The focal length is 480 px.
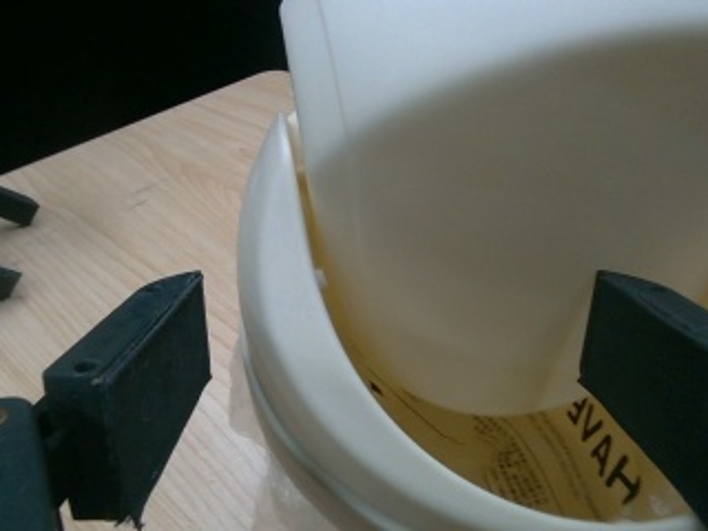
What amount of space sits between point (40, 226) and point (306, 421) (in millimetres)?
410

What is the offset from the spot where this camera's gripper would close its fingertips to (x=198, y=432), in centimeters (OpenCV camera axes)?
(-8.7, 7.7, 12.8)

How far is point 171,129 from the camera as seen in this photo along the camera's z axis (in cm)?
52.9

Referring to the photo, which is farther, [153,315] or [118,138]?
[118,138]

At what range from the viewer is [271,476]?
0.720 ft

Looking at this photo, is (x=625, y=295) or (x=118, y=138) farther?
(x=118, y=138)

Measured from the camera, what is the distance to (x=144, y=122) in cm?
54.9

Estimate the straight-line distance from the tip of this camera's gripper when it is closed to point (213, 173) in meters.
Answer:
0.371

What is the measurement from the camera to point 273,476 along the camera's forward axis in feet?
0.720

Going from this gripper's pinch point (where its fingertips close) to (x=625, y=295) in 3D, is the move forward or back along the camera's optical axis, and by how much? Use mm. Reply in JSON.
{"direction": "back", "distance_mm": 29}

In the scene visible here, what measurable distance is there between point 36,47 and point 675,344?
4.618ft

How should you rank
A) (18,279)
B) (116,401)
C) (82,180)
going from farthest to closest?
1. (82,180)
2. (18,279)
3. (116,401)

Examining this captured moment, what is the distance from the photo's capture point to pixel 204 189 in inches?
16.72

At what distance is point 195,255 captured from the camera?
0.351 m

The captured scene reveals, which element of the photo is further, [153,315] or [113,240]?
[113,240]

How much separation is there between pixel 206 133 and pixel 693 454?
518mm

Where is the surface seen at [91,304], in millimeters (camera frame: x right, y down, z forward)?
(-175, 26, 320)

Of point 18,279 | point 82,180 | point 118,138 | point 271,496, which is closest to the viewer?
point 271,496

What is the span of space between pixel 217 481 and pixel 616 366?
0.191m

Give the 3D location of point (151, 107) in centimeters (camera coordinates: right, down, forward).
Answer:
(-58.1, -45.5, 137.4)

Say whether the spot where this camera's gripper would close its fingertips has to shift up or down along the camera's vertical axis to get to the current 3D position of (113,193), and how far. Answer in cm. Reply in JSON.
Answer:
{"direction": "up", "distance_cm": 7.1}

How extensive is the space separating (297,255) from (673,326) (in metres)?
0.061

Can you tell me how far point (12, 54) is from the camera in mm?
1084

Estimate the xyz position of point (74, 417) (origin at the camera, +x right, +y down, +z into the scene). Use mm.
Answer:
(-37, 20, 63)

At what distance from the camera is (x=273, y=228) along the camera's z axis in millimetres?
88

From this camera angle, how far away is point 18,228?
40.0 cm

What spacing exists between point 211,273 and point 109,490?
10.97 inches
